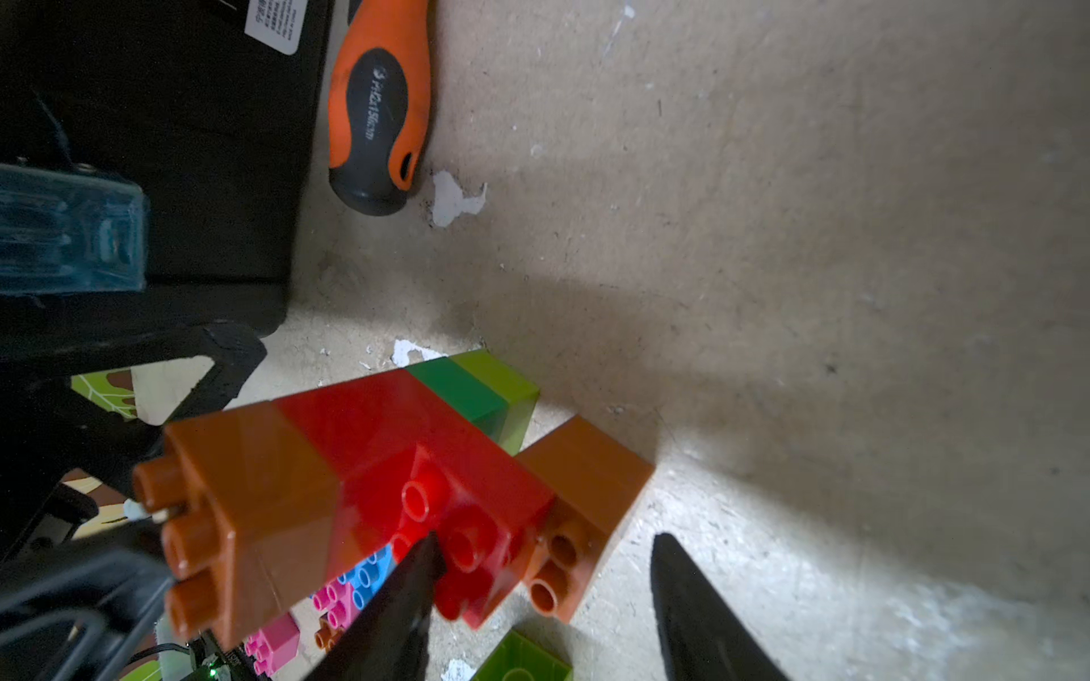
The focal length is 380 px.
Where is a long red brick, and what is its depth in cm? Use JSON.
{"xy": [376, 425], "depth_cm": 10.0}
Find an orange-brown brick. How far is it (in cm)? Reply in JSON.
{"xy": [235, 519], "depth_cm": 6.8}
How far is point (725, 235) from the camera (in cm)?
10.5
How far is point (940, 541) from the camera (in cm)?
8.9
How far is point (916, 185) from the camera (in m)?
0.084
